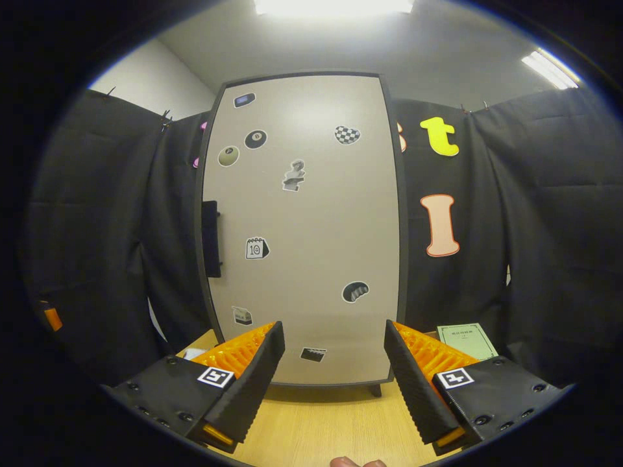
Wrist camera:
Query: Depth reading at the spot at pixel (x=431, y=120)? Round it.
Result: The camera is 0.78 metres from the spot at pixel (x=431, y=120).
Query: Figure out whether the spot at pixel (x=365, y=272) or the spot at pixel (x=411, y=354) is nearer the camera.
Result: It's the spot at pixel (x=411, y=354).
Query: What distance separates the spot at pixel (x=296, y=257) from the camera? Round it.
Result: It's about 0.35 metres away.
